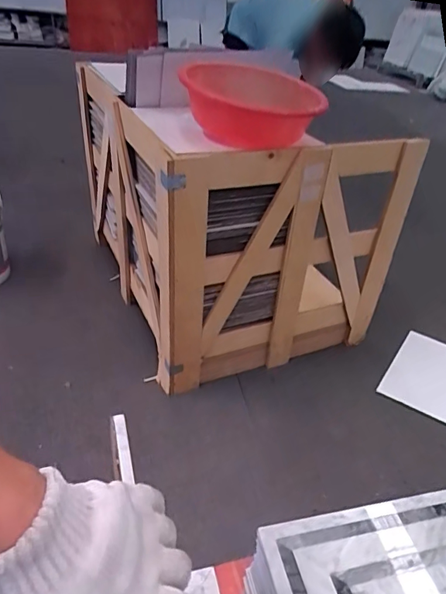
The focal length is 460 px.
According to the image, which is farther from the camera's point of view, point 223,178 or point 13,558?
point 223,178

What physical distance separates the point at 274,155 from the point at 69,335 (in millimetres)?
907

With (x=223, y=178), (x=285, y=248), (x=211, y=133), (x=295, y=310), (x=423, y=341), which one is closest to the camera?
(x=223, y=178)

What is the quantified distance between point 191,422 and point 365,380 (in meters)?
0.60

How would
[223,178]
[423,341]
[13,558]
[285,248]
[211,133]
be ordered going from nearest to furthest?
[13,558], [223,178], [211,133], [285,248], [423,341]

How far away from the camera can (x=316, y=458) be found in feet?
4.13

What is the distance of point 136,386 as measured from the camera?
147.6 centimetres

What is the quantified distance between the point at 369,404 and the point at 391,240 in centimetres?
52.7

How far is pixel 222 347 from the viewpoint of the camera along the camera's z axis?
4.692ft

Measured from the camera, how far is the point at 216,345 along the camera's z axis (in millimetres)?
1412

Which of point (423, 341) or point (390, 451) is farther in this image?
point (423, 341)

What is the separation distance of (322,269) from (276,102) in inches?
21.03

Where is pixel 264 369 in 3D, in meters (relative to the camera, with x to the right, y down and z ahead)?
(0.140, 0.248, 1.560)

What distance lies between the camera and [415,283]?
1.84 metres

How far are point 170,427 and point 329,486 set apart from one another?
0.48 meters

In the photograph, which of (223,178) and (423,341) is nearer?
(223,178)

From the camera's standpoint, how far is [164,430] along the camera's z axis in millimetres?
1357

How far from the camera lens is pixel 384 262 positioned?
150.8 cm

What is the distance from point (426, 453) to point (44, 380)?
1.21 metres

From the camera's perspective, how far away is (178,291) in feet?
4.17

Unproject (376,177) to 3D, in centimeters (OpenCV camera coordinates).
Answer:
(43.0, -33.5, 128.3)

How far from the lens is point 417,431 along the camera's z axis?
1.39 meters

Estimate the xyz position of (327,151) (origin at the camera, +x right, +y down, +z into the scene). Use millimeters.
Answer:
(262, -365, 1149)
